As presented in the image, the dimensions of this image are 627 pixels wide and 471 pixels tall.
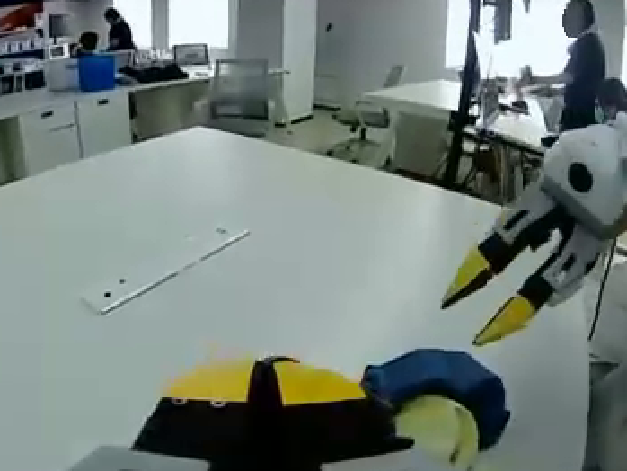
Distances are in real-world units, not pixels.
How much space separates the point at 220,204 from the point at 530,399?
0.616m

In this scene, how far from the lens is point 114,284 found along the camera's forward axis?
18.35 inches

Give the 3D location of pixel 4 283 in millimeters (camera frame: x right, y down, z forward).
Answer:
(-447, 83, 418)

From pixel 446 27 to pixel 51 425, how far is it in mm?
5103

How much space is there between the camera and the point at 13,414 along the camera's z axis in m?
0.257

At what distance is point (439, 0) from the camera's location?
395.4 cm

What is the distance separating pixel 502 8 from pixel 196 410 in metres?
1.903

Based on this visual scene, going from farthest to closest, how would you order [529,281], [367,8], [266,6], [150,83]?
[367,8] → [266,6] → [150,83] → [529,281]

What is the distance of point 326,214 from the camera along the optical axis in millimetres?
713

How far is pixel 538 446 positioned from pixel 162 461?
1.276 feet

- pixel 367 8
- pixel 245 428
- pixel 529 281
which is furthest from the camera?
pixel 367 8

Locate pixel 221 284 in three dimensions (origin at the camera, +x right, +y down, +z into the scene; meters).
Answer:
(-0.122, 0.068, 0.499)

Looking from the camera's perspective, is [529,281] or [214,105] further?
[214,105]

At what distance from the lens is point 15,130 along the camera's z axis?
1.648 meters

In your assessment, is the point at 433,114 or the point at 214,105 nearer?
the point at 433,114

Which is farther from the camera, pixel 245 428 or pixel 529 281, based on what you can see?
pixel 529 281

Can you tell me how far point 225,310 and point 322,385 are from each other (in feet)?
1.245

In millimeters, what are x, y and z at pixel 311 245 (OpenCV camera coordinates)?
(-3, 16, 613)

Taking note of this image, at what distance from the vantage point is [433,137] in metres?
2.472

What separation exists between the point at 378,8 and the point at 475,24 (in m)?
4.202

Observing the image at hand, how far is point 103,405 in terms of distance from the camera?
0.303 meters

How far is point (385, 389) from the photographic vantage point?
1.071ft

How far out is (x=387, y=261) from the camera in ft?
1.920
